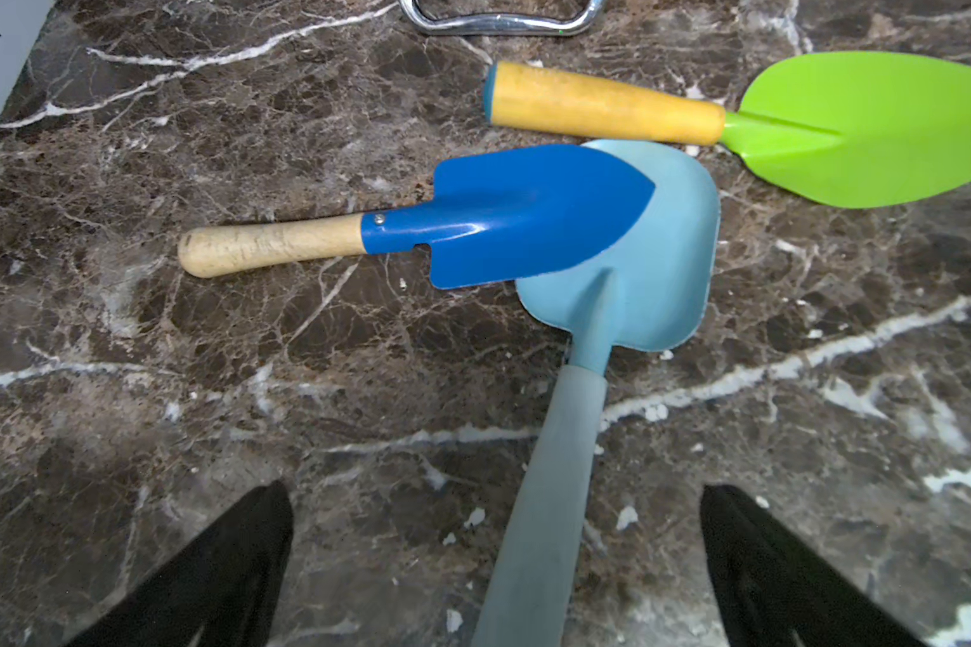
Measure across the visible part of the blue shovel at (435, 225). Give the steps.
Real span ≈ 20.6 cm
Endpoints: (182, 264), (652, 193)
Span in the image = √((652 − 182)² + (264 − 193)²) = 475 px
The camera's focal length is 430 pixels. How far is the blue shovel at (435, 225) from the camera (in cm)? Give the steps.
Distance = focal length × real span / span in the image = 430 × 20.6 / 475 = 18.6 cm
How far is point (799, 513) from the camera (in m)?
0.143
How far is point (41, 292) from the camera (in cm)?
22.3
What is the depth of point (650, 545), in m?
0.147
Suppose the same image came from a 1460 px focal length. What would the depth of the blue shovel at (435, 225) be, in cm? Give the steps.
Distance = focal length × real span / span in the image = 1460 × 20.6 / 475 = 63.3 cm
